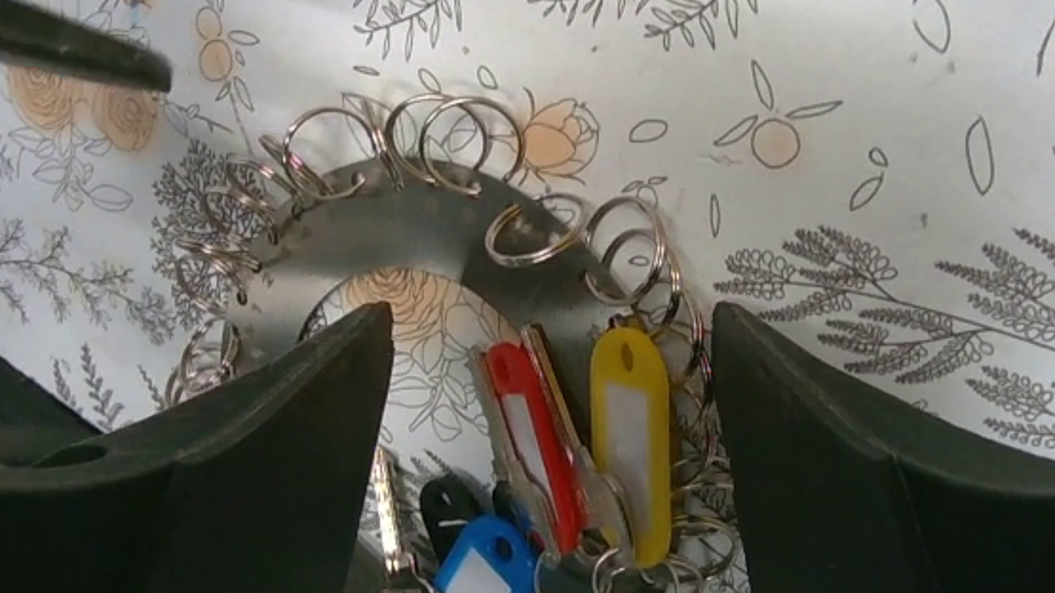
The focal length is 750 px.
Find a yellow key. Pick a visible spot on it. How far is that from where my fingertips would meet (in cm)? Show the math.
Where the fingertips would meet: pixel (548, 323), depth ≈ 14.9 cm
Yellow key: pixel (628, 379), depth ≈ 15.2 cm
Forward = object depth - fingertip depth = 15.2 - 14.9 = 0.3 cm
Right of the fingertips ≈ 1.6 cm
Down from the fingertips ≈ 1.2 cm
Distance = √(forward² + right² + down²) = √(0.3² + 1.6² + 1.2²) = 2.0 cm
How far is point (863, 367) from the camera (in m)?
0.142
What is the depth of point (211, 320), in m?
0.221
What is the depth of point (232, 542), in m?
0.079
